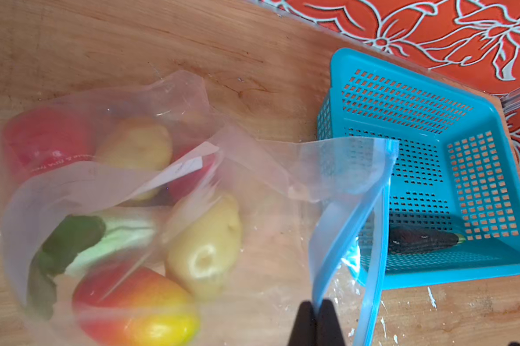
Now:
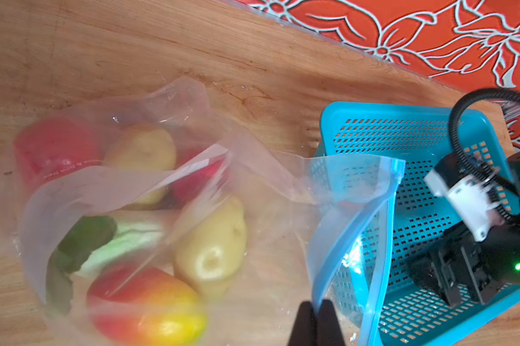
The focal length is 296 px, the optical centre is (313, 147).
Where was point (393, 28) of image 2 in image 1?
[393, 19]
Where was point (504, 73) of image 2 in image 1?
[504, 66]
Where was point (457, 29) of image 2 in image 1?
[458, 20]
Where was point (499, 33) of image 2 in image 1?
[500, 24]
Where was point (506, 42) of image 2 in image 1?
[507, 34]
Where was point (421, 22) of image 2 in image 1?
[422, 13]
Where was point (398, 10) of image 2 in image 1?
[398, 0]
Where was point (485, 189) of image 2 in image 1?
moved
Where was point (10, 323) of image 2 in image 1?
out of view
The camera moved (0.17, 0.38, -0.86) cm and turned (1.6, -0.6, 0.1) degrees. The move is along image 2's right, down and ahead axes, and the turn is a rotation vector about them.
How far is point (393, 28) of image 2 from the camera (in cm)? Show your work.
Same point in image 1: (393, 19)
Lens distortion: small, but non-square pixels can throw off triangulation
Depth ≈ 56.1 cm
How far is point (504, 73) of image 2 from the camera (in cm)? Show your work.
Same point in image 1: (504, 66)
Lens distortion: small
With the camera's turn undone = (504, 66) rotated by (-1.6, 0.6, -0.1) degrees = (507, 74)
Parallax in x = 507 - 504 = 3 px, too small to triangulate
Depth ≈ 70.4 cm
